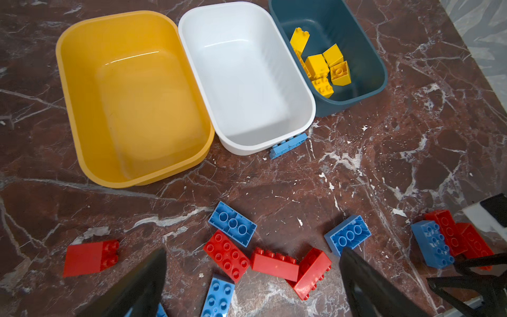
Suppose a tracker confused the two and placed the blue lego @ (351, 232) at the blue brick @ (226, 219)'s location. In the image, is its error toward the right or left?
left
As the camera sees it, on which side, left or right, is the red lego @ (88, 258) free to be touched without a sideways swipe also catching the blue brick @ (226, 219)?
left
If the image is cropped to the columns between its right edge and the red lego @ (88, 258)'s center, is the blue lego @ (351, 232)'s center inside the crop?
yes
